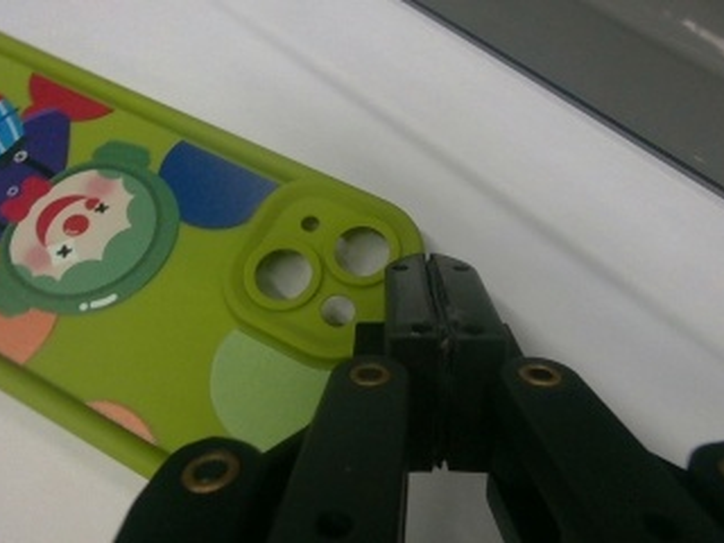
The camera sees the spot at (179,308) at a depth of 109 millimetres.
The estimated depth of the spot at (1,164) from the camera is 125 millimetres.
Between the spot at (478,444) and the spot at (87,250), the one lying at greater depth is the spot at (87,250).
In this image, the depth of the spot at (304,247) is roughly 113 millimetres.
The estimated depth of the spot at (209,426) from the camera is 100 millimetres.
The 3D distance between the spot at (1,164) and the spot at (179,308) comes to 63 millimetres.
